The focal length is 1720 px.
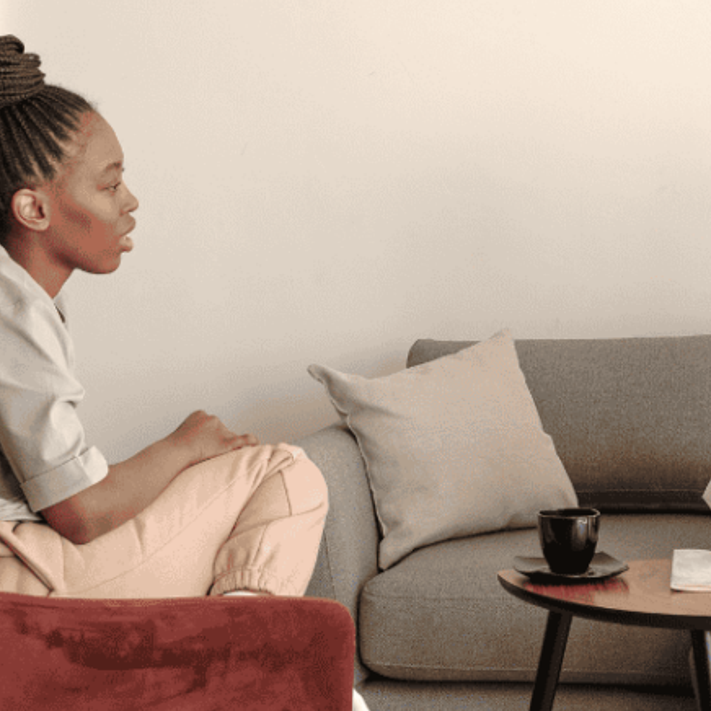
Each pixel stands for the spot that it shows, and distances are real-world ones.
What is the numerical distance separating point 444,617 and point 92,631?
3.29 ft

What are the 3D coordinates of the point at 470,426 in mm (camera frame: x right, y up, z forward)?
(198, -121, 2953)

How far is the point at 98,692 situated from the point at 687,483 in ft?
5.27

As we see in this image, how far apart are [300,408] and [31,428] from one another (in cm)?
163

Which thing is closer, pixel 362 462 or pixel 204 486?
pixel 204 486

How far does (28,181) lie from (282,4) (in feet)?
4.99

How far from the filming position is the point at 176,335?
3.54 m

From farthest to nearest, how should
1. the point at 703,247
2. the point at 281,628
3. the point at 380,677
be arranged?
1. the point at 703,247
2. the point at 380,677
3. the point at 281,628

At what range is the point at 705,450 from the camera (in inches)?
121

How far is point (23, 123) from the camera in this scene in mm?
2041

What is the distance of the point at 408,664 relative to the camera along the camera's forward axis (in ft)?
8.67

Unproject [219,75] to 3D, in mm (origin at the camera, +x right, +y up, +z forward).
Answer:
(-274, 565, 3486)

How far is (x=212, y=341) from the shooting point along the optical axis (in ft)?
11.6

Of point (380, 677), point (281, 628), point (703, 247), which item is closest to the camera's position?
point (281, 628)

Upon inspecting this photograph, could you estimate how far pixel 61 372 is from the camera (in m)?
1.94

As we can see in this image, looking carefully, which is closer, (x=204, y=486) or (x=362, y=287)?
(x=204, y=486)

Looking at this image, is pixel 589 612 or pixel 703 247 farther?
pixel 703 247

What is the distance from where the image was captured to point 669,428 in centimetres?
307

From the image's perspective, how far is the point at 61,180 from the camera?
6.69 feet

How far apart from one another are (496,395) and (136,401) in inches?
34.8

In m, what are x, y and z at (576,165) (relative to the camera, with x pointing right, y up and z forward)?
(0.44, 0.38, 3.40)

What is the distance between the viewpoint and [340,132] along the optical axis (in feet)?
11.4

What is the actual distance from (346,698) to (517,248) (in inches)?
69.3
